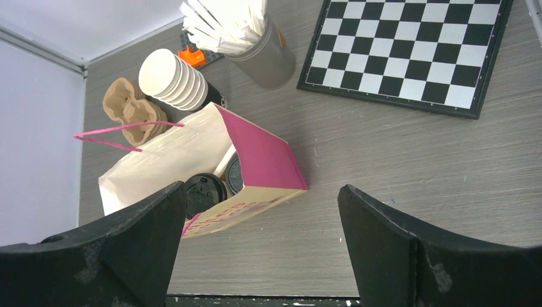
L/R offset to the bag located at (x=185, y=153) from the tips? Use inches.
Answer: Left 4.8 in.
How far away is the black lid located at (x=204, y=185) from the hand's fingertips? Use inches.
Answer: 13.6 in.
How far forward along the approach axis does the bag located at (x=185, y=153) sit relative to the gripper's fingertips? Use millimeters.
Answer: 196 mm.
